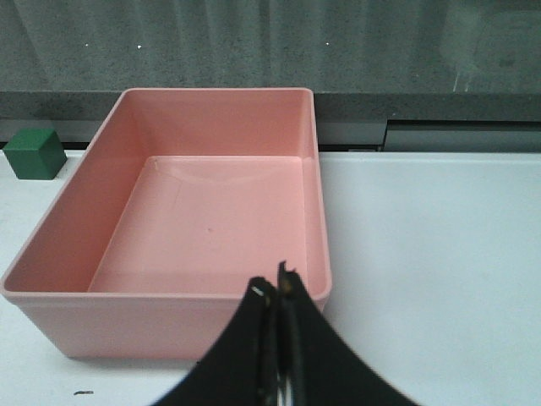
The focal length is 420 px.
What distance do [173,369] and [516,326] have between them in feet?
1.013

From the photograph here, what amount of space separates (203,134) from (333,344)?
50.4cm

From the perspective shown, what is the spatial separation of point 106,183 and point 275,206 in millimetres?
193

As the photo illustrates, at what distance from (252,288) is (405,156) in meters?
0.519

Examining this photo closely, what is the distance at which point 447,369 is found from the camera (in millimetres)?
353

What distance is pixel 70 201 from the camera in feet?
1.271

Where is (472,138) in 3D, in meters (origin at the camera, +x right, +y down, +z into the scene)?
(0.284, -0.076, 0.580)

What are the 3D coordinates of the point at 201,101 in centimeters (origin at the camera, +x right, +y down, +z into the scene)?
(-8.4, -11.7, 52.8)

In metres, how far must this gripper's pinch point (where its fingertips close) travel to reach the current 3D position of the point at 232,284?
0.308

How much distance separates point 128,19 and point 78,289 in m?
0.534

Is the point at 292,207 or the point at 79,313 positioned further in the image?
the point at 292,207

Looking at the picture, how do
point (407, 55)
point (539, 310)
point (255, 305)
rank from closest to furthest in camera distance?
point (255, 305), point (539, 310), point (407, 55)

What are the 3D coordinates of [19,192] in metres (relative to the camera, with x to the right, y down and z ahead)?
(-0.318, -0.001, 0.537)

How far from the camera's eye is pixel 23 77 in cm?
57.6

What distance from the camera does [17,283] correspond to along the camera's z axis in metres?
0.315

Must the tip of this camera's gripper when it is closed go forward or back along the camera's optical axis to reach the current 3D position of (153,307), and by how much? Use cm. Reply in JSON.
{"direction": "forward", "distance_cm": 18.3}

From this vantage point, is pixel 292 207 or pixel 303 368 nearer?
pixel 303 368

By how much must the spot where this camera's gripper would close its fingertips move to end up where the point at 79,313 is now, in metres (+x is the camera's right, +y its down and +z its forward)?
(-0.141, 0.056, 0.192)

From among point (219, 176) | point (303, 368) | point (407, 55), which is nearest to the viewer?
point (303, 368)

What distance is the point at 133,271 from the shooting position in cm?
42.9

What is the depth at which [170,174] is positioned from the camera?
0.554 metres

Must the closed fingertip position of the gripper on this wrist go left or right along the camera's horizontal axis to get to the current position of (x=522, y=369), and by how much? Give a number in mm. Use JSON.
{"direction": "right", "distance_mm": 211}

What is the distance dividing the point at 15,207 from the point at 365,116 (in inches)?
17.98

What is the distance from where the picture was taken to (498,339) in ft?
1.221

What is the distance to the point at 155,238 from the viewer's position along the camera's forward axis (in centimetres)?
46.5

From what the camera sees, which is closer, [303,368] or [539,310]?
[303,368]

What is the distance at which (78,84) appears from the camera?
0.559m
